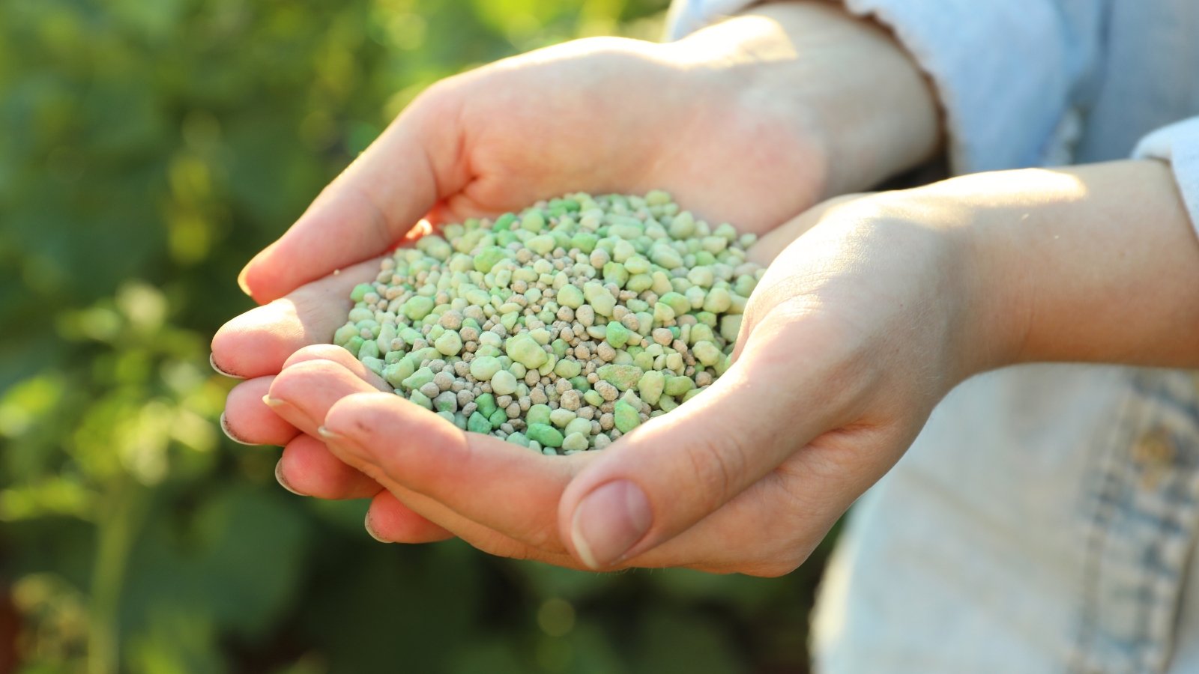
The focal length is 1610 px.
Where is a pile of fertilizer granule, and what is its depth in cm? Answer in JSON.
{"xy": [557, 317], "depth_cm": 34.1}
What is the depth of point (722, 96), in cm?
38.1
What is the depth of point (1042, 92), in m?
0.38
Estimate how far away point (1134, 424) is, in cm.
35.2
